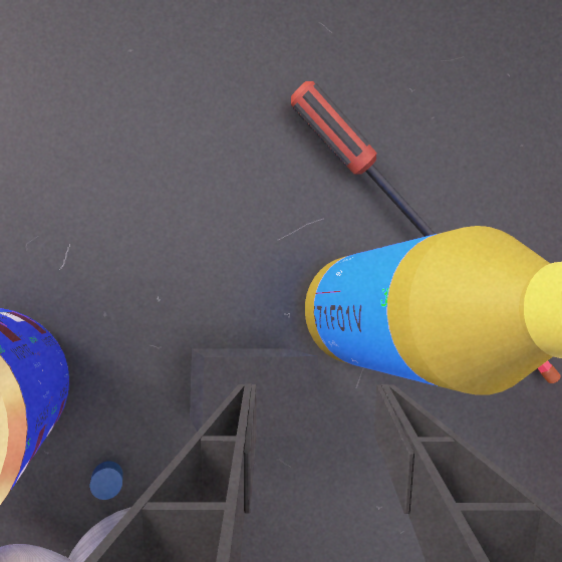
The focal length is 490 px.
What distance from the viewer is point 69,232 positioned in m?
0.250

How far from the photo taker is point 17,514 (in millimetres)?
236

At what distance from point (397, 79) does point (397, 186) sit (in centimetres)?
6.9

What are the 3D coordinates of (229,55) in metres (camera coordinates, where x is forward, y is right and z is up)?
(0.280, -0.030, 0.129)

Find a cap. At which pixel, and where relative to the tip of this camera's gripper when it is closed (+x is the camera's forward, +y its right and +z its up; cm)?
(106,480), offset (11.9, -9.3, -6.6)

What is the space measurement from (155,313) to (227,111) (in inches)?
4.75

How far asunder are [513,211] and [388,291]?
188 millimetres

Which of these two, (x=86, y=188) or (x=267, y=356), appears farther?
(x=86, y=188)

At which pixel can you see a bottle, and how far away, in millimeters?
(442,310), 169 millimeters

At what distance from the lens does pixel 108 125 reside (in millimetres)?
259

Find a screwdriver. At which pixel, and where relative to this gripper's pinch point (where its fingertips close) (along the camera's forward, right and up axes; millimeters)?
[347, 143], offset (160, 30, 110)

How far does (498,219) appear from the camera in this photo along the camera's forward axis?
328mm

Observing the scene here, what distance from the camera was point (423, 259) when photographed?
7.09 inches

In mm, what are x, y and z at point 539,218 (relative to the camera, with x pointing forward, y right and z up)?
(338, 179, 43)

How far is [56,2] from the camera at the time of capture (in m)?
0.254

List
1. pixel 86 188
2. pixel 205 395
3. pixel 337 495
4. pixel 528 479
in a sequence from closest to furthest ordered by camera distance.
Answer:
pixel 205 395 < pixel 86 188 < pixel 337 495 < pixel 528 479

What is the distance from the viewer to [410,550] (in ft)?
0.972

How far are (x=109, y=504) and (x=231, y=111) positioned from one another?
220 millimetres

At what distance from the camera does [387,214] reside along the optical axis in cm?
30.4

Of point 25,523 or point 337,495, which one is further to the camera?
point 337,495
